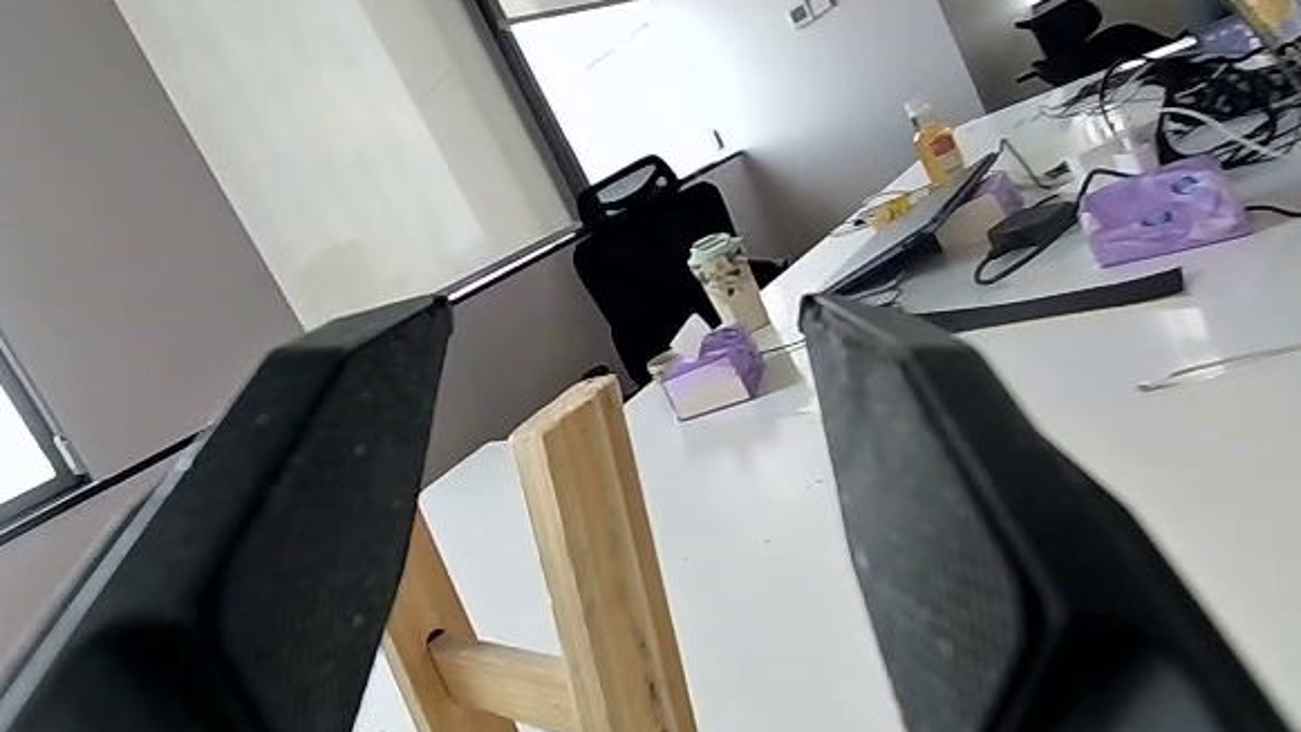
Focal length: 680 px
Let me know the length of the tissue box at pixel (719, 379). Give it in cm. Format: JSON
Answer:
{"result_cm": 12}
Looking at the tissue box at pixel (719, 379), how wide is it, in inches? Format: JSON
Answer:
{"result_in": 3}
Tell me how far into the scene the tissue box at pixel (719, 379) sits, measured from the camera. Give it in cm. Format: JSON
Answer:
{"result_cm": 77}
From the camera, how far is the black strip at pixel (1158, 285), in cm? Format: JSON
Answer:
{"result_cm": 58}
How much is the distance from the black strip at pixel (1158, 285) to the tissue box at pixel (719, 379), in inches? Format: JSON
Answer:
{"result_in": 16}
